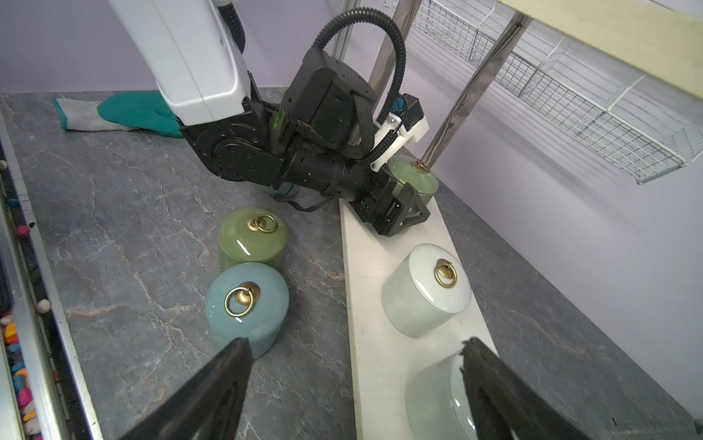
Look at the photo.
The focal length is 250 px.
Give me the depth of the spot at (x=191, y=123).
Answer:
It's about 17.6 centimetres away.
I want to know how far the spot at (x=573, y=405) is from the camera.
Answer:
The camera is 39.7 centimetres from the spot at (x=573, y=405).
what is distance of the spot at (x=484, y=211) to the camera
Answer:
I'd estimate 62.5 centimetres.
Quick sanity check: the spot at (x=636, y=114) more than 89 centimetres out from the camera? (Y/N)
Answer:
N
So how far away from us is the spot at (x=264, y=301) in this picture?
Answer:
23.5 centimetres or so.
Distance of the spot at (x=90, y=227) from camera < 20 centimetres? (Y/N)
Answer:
N
